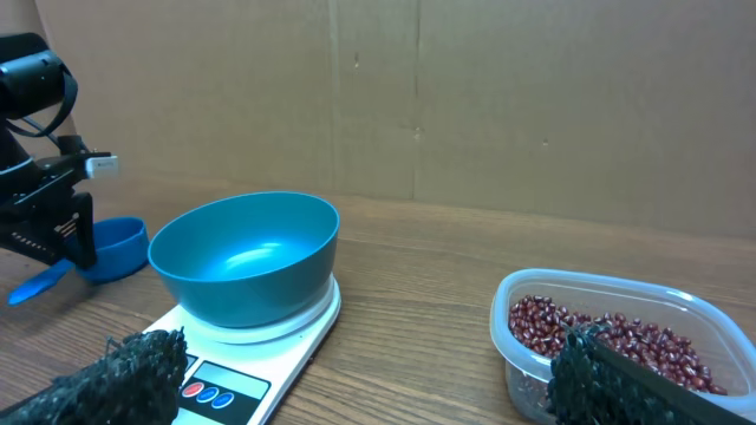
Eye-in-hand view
Input: To tow the white square scale near column 245, row 366 toward the nearer side edge of the picture, do you pull it left?
A: no B: yes
Output: B: yes
Input: The white square scale near column 245, row 366 would vanish from the frame earliest under a pan in which direction, right or left?
A: left B: right
Output: B: right
Input: If the robot shifts sideways to the camera's left, does it go toward or away from the deep blue round bowl near column 240, row 255?
A: away from B: toward
Output: B: toward
